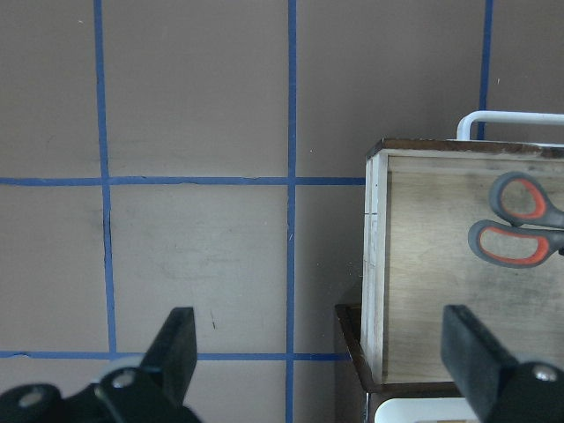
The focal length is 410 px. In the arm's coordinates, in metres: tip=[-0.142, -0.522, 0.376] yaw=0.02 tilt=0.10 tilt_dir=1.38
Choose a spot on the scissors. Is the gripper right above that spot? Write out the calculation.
Scissors: at (547, 216)
Spot straight below the gripper: (298, 209)
Offset right in the image ~ 0.224 m
Offset up in the image ~ 0.007 m
Image right, in the arm's axes = (cos(yaw), sin(yaw)) = (cos(0.02), sin(0.02)) = (1.000, 0.020)
Image up, in the arm's axes = (-sin(yaw), cos(yaw)) = (-0.020, 1.000)
Move = offset right * image right + offset up * image up = 0.224 * (1.000, 0.020) + 0.007 * (-0.020, 1.000) = (0.224, 0.011) m
New position = tip + move = (-0.142, -0.522) + (0.224, 0.011) = (0.082, -0.511) m
Length of the move = sqrt(0.224**2 + 0.011**2) = 0.224 m
Lined up (within 0.02 m)? 0.224 >= 0.02, so no
